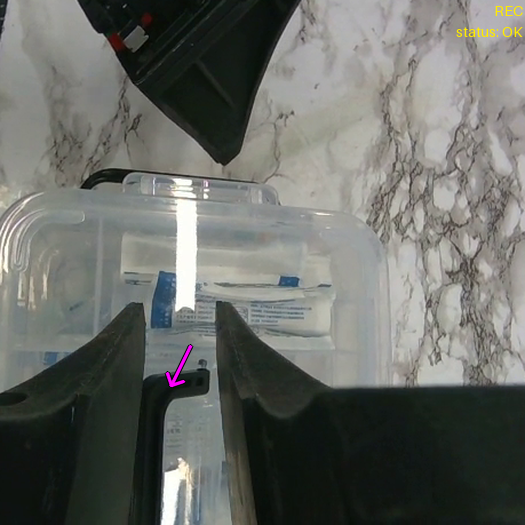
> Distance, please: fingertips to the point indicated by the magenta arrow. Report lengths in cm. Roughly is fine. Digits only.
3
